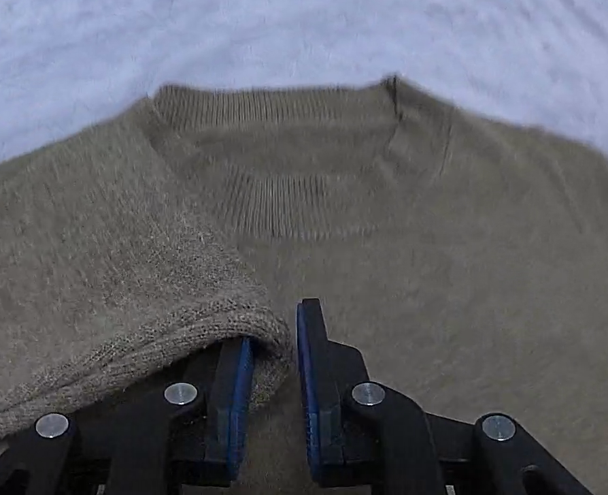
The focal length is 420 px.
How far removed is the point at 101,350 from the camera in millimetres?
125

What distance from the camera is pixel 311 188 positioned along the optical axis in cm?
18.9

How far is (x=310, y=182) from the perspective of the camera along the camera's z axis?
0.190 metres

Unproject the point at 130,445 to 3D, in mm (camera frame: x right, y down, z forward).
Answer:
(-30, 36, 64)

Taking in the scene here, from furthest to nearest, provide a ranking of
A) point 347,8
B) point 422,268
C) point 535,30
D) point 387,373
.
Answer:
1. point 535,30
2. point 347,8
3. point 422,268
4. point 387,373

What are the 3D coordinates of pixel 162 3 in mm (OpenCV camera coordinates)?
(-92, -160, 232)

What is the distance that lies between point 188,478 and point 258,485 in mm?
75

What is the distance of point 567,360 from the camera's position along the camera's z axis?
6.74 inches

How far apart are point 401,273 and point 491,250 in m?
0.053

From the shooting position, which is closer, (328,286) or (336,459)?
(336,459)

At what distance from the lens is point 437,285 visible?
17.8 centimetres

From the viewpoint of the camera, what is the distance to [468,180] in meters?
0.208

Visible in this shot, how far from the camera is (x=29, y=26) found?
208mm

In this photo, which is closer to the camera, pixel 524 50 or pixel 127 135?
pixel 127 135

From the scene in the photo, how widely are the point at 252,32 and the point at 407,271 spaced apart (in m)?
0.168

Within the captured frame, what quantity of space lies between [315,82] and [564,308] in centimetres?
18.1

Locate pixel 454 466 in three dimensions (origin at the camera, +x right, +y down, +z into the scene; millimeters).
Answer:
(29, 43, 70)

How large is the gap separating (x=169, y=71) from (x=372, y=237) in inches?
5.60

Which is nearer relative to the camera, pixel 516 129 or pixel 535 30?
pixel 516 129

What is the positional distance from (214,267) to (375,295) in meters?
0.068

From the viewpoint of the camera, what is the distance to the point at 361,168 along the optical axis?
0.653 feet

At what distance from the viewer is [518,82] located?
0.861 feet

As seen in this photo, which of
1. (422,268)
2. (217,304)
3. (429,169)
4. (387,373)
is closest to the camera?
(217,304)
